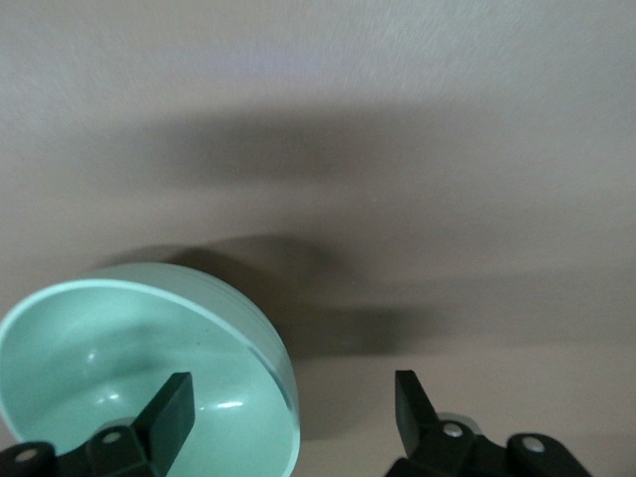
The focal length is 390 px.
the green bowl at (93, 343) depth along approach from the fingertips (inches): 1.5
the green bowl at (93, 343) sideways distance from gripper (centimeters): 10.9 to the left
